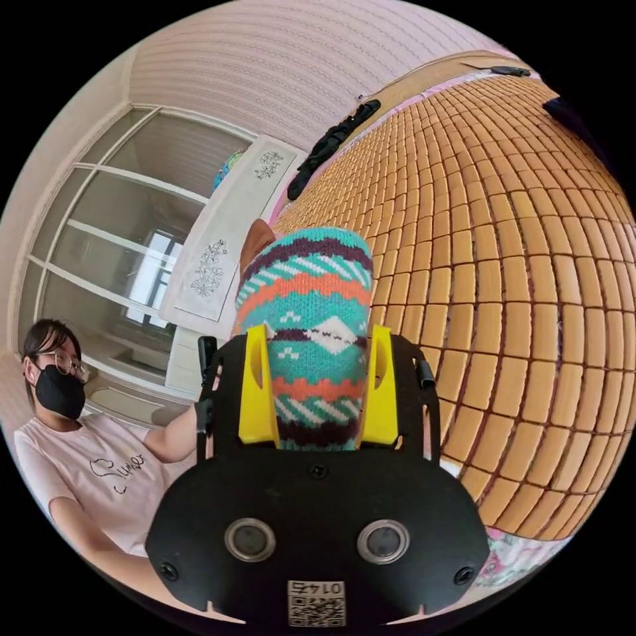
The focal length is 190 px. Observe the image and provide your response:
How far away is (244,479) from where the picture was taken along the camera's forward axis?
4.0 centimetres

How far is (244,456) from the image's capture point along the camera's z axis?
0.151ft

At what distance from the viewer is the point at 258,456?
4.7 cm

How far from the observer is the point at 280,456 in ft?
0.154

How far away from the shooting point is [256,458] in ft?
0.151

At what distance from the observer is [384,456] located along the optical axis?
0.154ft

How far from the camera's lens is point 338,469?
4.4cm
